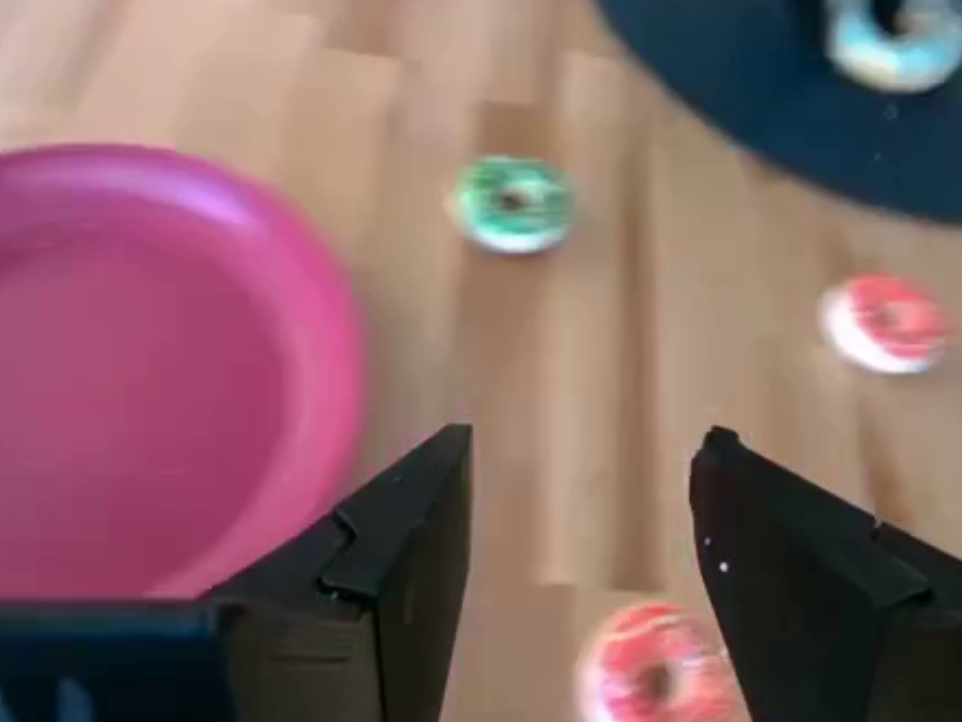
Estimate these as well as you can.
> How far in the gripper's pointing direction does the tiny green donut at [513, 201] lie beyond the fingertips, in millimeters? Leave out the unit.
216
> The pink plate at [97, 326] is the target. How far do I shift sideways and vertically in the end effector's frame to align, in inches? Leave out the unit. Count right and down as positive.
[-6.8, 1.1]
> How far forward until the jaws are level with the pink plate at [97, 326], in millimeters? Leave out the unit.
151
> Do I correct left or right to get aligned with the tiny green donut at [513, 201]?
left
